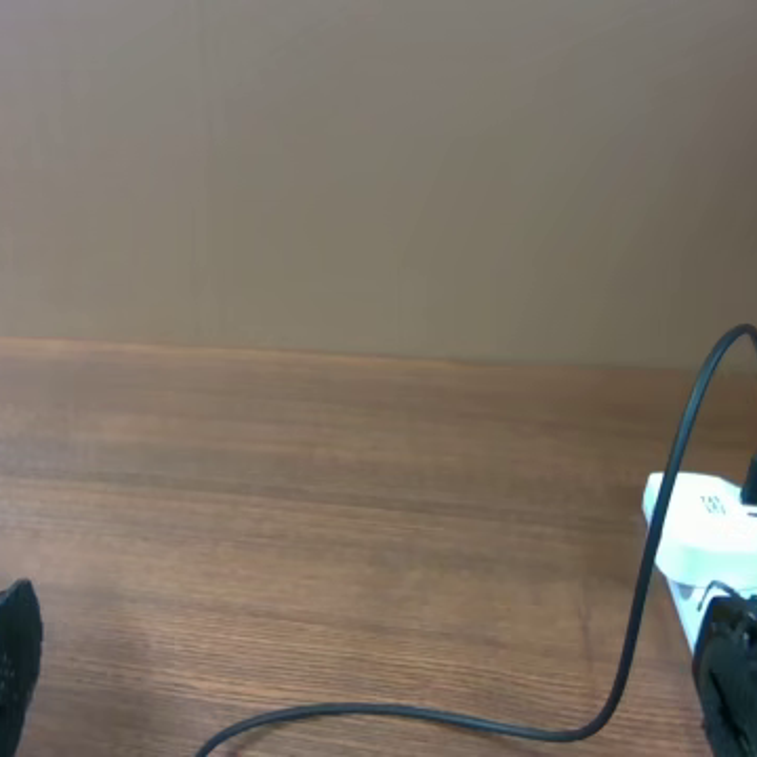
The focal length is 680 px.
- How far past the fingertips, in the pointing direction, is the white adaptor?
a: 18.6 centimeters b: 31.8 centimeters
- a
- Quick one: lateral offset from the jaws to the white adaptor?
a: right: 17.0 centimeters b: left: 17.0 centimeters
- a
